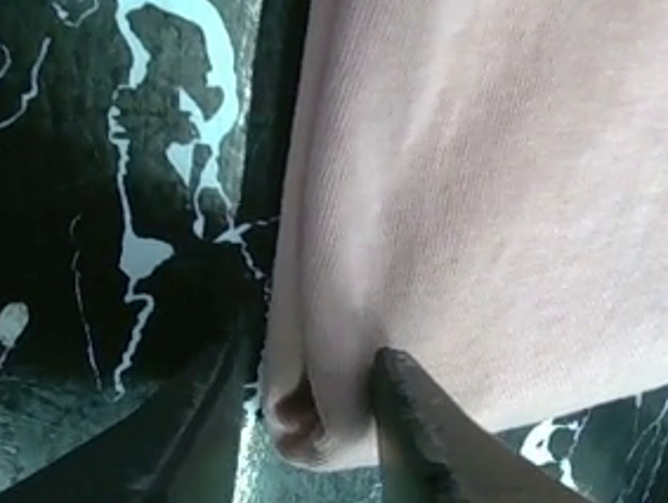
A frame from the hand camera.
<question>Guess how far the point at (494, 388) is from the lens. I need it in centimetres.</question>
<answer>Approx. 16.5 cm.</answer>
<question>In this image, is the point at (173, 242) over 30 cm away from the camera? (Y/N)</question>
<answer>N.</answer>
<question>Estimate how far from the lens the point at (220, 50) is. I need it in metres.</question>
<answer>Approx. 0.126 m.</answer>
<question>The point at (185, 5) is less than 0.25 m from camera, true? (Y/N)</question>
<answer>Y.</answer>
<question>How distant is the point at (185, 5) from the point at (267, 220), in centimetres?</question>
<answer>Approx. 3.7 cm.</answer>
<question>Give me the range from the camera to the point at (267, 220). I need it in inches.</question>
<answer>Approx. 5.7 in.</answer>
